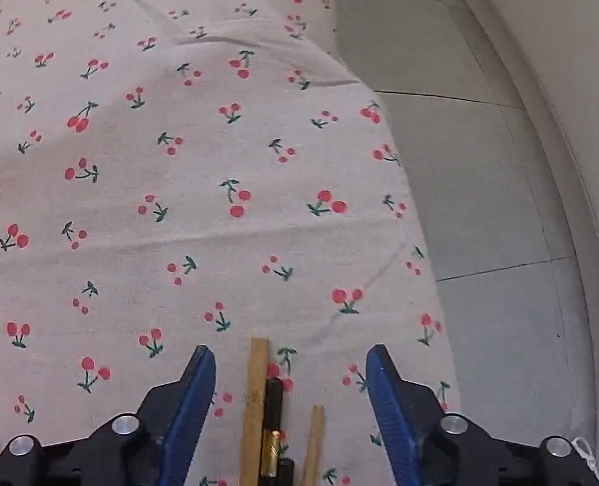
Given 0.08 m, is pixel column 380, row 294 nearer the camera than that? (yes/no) No
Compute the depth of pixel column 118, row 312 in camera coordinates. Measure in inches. 5.4 in
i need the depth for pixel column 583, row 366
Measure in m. 0.460 m
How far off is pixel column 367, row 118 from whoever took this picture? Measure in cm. 18.6 cm
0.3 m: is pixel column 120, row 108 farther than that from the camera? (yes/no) No
